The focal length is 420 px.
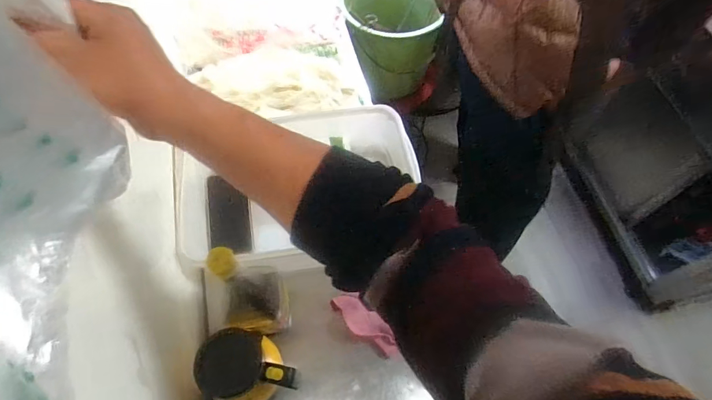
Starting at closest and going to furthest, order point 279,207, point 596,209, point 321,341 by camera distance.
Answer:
point 279,207
point 321,341
point 596,209

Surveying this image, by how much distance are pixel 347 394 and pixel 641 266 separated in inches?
52.79

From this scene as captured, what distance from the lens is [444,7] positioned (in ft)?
2.93

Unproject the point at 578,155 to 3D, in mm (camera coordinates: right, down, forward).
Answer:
(870, -173, 1630)

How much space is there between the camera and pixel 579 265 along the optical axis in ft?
5.30

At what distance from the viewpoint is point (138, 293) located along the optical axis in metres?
0.49

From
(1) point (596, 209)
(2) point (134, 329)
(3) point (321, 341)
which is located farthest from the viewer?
(1) point (596, 209)

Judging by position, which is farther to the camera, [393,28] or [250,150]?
[393,28]

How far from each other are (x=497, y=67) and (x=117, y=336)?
29.56 inches

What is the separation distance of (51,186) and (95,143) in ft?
0.13

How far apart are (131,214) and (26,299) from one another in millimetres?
397

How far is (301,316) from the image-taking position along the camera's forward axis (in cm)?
70.3

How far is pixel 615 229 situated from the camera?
1542mm

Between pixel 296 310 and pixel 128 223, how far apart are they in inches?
11.60

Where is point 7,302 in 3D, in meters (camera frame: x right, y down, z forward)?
(-0.205, 0.060, 0.245)

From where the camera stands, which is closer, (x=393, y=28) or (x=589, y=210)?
(x=393, y=28)

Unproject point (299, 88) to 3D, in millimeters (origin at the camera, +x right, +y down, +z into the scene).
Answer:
(-117, -229, 858)

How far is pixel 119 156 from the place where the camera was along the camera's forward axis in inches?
11.70

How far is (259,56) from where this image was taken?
907 millimetres

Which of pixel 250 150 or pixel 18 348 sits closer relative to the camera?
pixel 18 348

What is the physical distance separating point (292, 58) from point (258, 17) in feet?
0.54

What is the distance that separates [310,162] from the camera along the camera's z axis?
0.33 metres

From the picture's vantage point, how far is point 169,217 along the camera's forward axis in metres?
0.66
